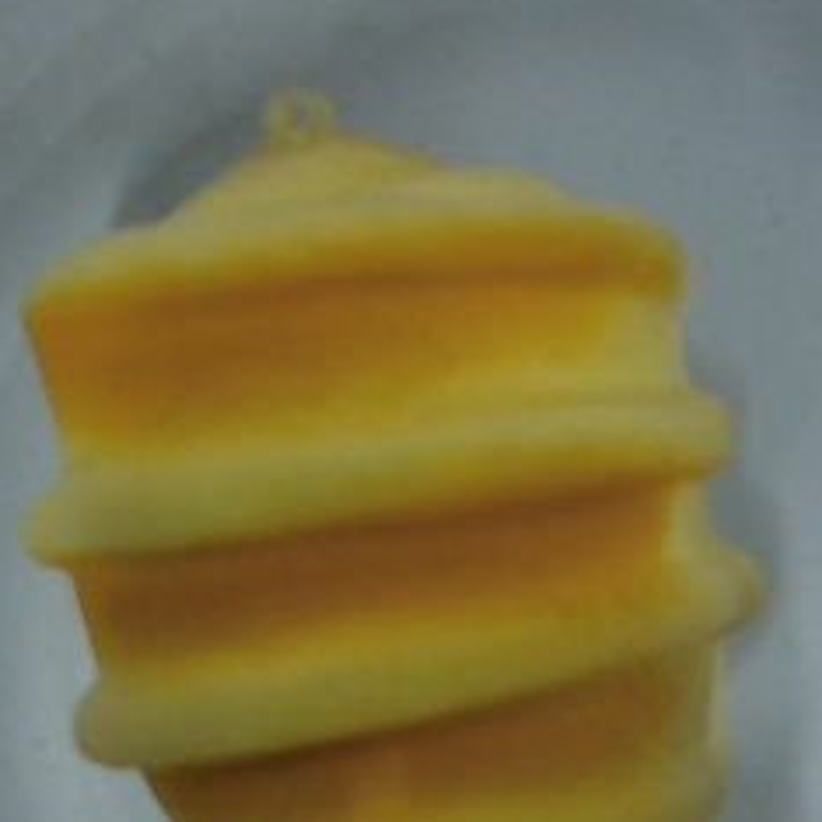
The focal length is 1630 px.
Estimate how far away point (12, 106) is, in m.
0.160
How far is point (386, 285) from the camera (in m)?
0.130
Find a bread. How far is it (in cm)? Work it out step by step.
Position in the image: (379, 526)
Endpoints: (99, 764), (726, 658)
Size in the image = √((726 - 99)² + (764 - 658)²) = 636 px
True size ≈ 5.5 cm
Distance from the camera = focal length × true size / size in the image = 1630 × 5.5 / 636 = 14.1 cm
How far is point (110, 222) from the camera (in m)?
0.167
